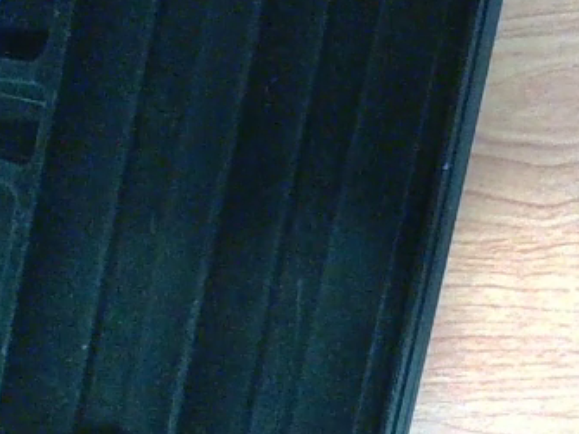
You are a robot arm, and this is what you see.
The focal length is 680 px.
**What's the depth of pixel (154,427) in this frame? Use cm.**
18cm or so.

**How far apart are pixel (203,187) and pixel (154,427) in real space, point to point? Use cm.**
They're about 7cm apart.

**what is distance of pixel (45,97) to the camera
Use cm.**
I'd say 17cm.

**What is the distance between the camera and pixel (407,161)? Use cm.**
Close to 18cm.

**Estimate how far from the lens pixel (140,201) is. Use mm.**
Roughly 181mm.

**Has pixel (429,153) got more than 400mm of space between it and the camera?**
no

